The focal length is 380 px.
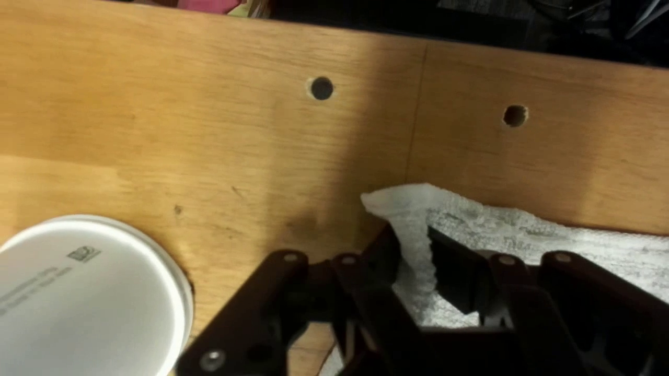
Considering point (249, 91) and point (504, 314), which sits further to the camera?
point (249, 91)

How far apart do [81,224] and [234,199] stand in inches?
2.56

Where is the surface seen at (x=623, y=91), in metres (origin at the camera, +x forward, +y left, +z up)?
(0.153, -0.114, 0.039)

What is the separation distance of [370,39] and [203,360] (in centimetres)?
12.4

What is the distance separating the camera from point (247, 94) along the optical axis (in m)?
0.156

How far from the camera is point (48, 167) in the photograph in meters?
0.165

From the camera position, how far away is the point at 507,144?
0.158 meters

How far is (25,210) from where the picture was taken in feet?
0.558

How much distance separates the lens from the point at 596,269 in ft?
0.389

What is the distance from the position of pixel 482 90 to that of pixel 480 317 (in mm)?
91

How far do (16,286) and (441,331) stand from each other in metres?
0.133

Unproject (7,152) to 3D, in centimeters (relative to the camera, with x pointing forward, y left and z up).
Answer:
(16.4, 14.1, 1.7)

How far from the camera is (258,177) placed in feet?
0.538

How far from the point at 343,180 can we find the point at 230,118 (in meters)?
0.053

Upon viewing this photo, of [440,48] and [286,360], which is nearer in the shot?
[286,360]

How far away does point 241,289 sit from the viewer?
109 millimetres

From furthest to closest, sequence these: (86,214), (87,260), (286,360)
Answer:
(86,214) > (87,260) > (286,360)

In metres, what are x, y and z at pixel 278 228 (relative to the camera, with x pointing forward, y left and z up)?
(0.169, 0.026, -0.017)

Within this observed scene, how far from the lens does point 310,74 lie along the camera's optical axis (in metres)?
0.154

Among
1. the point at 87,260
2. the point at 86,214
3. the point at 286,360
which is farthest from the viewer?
the point at 86,214

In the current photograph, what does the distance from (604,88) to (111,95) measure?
0.653 ft

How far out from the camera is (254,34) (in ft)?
0.493
